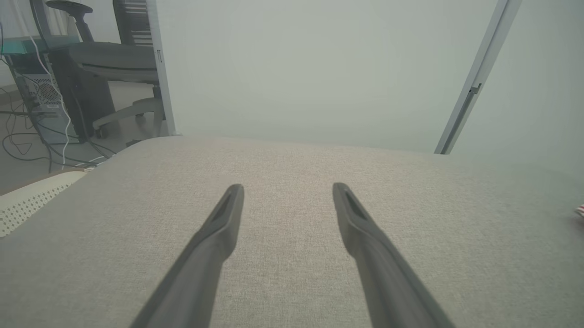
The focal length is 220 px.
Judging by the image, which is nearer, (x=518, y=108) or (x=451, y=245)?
(x=451, y=245)

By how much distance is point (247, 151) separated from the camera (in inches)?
16.77

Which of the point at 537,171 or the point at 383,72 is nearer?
the point at 537,171

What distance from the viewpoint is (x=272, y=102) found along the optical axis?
709 mm

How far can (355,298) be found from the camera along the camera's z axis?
0.659 ft

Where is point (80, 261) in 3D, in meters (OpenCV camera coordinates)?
(-0.206, 0.102, 0.215)

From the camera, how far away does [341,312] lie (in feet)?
0.63

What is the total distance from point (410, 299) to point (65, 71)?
45.85 inches

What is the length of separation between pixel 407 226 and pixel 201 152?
348 millimetres

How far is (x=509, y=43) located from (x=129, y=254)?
39.94 inches

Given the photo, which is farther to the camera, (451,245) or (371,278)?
(451,245)

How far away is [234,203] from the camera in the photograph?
0.307 ft

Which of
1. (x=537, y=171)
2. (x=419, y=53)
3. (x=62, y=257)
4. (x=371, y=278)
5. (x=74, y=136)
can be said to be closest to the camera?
(x=371, y=278)

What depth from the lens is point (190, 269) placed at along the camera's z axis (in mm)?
66

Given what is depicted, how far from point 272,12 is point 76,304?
0.66 meters

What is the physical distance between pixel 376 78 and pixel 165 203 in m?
0.65

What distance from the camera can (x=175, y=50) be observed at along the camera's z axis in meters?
0.63

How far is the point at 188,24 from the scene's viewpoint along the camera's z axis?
59.4 cm

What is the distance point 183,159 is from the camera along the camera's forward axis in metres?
0.39

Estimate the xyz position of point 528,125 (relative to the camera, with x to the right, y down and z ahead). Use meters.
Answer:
(0.840, -0.115, 0.745)

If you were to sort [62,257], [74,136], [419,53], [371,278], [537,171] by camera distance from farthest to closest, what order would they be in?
[74,136], [419,53], [537,171], [62,257], [371,278]

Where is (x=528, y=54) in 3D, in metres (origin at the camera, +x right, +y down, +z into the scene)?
(0.732, -0.317, 0.639)

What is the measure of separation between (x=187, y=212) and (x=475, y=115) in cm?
91.2
